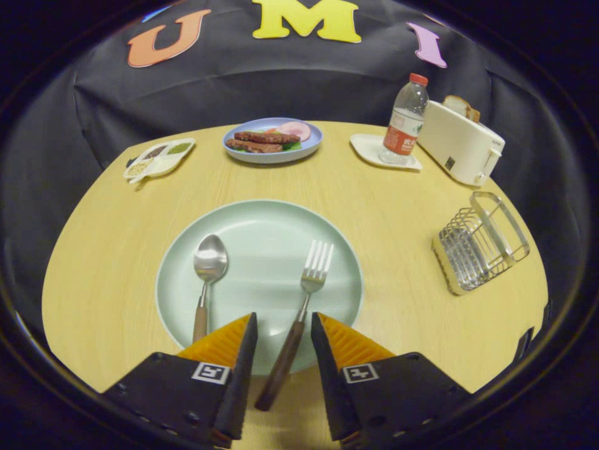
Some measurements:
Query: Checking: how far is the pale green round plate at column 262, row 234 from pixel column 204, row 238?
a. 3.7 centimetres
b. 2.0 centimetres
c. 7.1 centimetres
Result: c. 7.1 centimetres
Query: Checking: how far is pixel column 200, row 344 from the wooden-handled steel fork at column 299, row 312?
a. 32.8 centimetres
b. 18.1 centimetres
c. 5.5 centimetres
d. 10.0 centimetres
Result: d. 10.0 centimetres
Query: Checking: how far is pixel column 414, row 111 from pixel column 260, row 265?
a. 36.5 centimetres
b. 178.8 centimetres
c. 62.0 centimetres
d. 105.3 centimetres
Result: a. 36.5 centimetres
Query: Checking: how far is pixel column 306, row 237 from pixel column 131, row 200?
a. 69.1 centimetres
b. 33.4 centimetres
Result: b. 33.4 centimetres
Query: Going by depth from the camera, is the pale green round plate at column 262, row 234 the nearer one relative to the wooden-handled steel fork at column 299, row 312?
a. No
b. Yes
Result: a. No
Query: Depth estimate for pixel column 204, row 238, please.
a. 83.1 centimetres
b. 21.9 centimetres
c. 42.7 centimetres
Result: b. 21.9 centimetres
